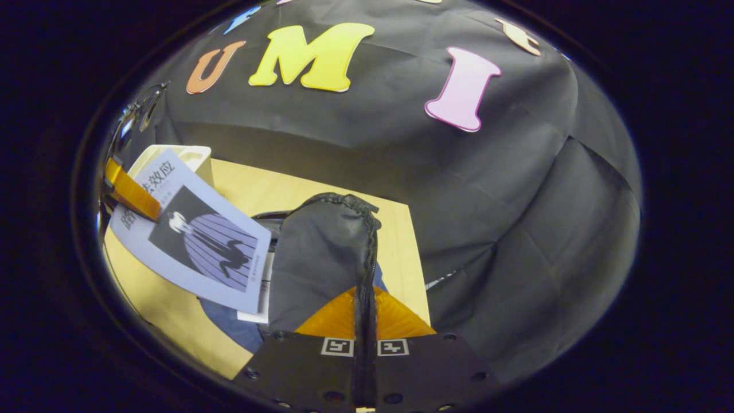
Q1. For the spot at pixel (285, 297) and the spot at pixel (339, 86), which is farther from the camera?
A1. The spot at pixel (339, 86)

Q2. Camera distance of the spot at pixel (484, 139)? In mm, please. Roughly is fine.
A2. 430 millimeters

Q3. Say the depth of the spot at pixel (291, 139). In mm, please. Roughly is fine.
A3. 524 millimeters

